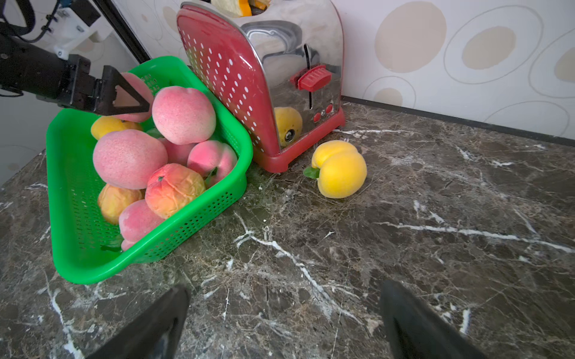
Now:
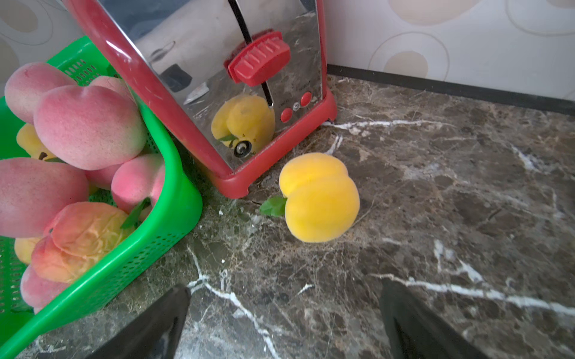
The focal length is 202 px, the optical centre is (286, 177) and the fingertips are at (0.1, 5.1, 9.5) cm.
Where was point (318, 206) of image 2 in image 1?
[343, 169]
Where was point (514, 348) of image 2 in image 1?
[464, 258]
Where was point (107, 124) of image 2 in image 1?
[202, 111]
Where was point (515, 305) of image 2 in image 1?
[463, 234]
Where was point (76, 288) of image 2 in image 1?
[179, 216]
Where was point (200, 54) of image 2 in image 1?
[284, 71]
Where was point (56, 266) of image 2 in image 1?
[168, 198]
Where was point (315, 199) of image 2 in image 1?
[342, 164]
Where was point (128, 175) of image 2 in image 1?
[206, 149]
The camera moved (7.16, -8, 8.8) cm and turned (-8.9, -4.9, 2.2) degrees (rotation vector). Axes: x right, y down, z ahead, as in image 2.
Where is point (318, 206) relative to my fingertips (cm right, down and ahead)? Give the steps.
In image 1: (343, 169)
Lens distortion: small
Without the rotation = (343, 169) rotated by (8.9, 4.9, -2.2) degrees = (363, 134)
Disparity in y = 134 − 206 = -72 px
Pixels from centre = 134 − 177 = -43 px
Depth = (focal length × move down − pixels from centre × move ahead) / disparity = (202 × (-8) − (-43) × 8.8) / (-72) = (-1616 − (-378.4)) / (-72) = -1237.6 / (-72) = 17.2 cm
Right of the camera ≈ 2.8 cm
Down from the camera ≈ 2.3 cm
From the fingertips = (right, down, depth) − fingertips = (2.8, 2.3, 17.2) − (0.1, 5.1, 9.5) = (2.7, -2.8, 7.7) cm
Is that point where the fingertips would close? no
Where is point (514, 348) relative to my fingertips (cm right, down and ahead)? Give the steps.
In image 1: (464, 258)
Lens distortion: small
Without the rotation = (464, 258) rotated by (8.9, 4.9, -2.2) degrees = (490, 221)
Disparity in y = 221 − 348 = -127 px
Pixels from centre = 221 − 177 = 44 px
Depth = (focal length × move down − pixels from centre × move ahead) / disparity = (202 × (-8) − 44 × 8.8) / (-127) = (-1616 − 387.2) / (-127) = -2003.2 / (-127) = 15.8 cm
Right of the camera ≈ 17.9 cm
Down from the camera ≈ 12.6 cm
From the fingertips = (right, down, depth) − fingertips = (17.9, 12.6, 15.8) − (0.1, 5.1, 9.5) = (17.8, 7.5, 6.3) cm
Is that point where the fingertips would close? no
